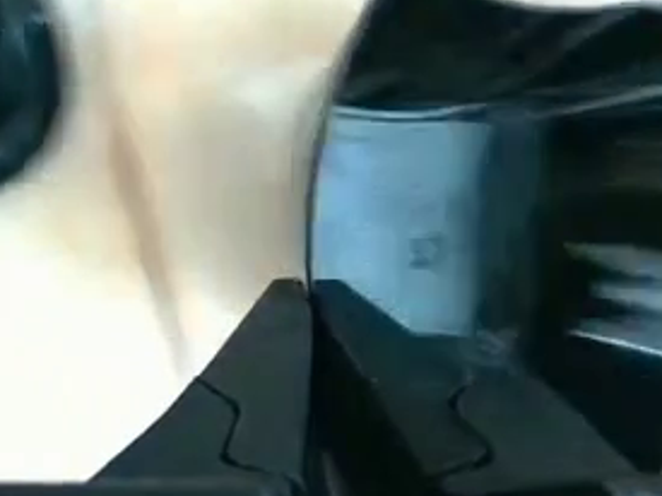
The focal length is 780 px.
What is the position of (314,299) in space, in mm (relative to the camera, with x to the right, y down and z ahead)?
(-2, 6, 100)

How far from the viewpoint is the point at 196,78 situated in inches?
5.55

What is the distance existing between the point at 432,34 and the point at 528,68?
0.061 ft

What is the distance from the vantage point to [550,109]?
14.8cm

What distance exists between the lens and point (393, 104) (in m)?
0.15

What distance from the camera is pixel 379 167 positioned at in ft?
0.49

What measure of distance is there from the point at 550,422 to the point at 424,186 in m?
0.09

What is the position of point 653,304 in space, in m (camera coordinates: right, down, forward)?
(0.057, 0.010, 0.148)

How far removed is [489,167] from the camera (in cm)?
15.2

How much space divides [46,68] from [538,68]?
8.6 cm

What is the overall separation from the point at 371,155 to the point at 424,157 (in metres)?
0.01

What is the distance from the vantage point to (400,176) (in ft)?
0.49

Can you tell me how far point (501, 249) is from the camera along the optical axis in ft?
0.51

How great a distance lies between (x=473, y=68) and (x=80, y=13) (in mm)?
71

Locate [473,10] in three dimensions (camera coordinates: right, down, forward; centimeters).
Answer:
(2.4, -4.0, 13.4)

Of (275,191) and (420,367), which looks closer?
(420,367)

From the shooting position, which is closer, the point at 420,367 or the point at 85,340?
the point at 420,367

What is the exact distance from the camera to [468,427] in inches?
2.72

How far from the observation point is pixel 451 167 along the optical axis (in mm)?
151
